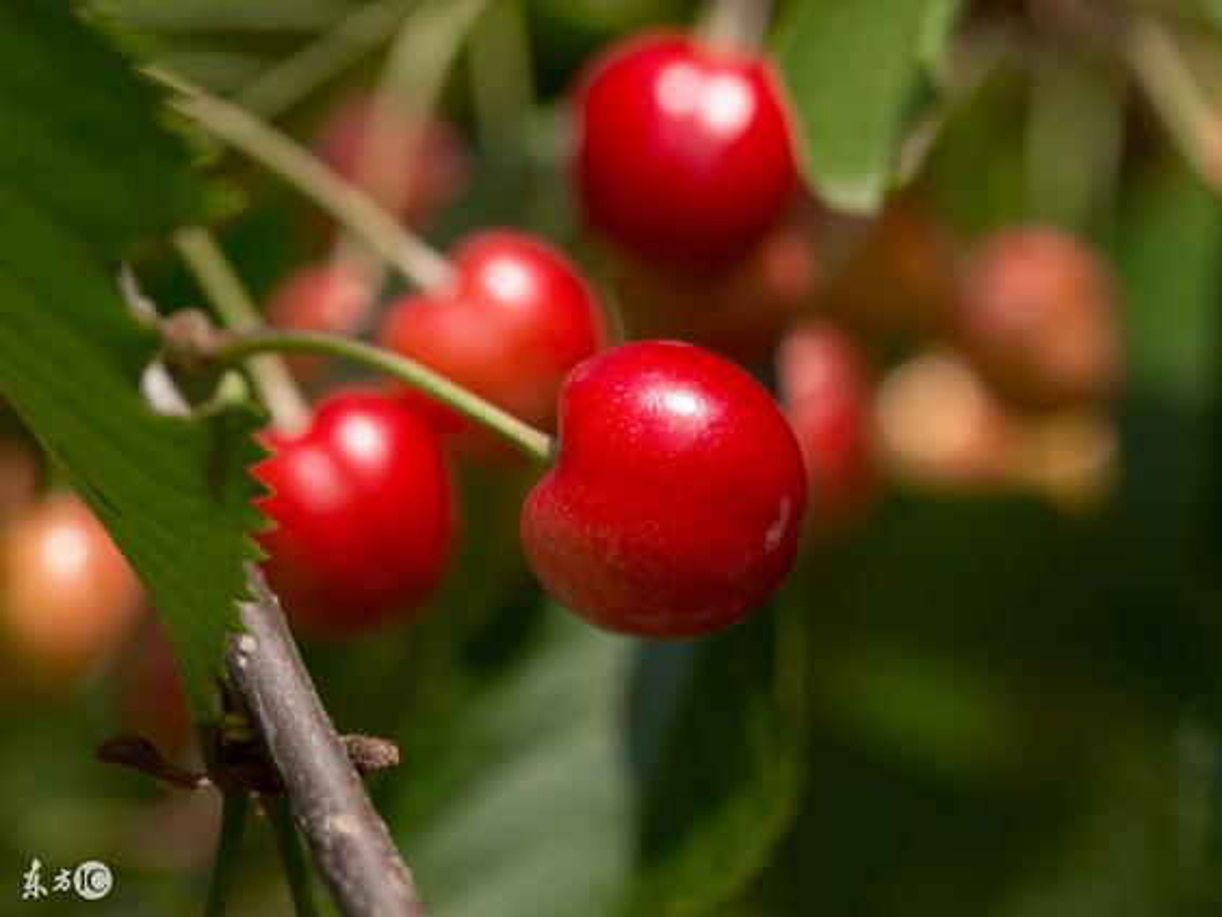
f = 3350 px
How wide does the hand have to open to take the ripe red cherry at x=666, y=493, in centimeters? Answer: 2 cm
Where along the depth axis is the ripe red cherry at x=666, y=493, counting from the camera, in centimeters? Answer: 24 cm
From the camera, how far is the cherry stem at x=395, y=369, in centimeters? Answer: 25 cm
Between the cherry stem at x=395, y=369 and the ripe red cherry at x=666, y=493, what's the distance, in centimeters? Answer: 2 cm
